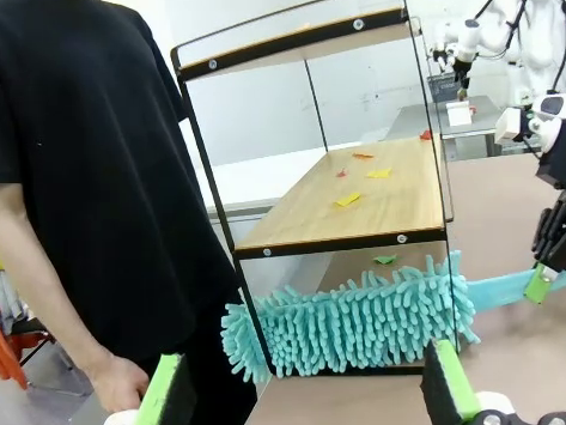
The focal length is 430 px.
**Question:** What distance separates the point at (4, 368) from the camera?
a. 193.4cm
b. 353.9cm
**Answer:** a

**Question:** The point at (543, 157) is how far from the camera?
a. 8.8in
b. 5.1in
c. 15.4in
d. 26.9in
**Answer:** c

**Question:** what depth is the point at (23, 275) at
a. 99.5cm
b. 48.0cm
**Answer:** b

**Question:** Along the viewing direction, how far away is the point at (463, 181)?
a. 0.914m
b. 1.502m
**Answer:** a

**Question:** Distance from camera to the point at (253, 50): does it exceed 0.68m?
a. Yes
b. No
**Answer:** b

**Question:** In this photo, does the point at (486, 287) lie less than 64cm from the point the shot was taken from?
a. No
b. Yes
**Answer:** b

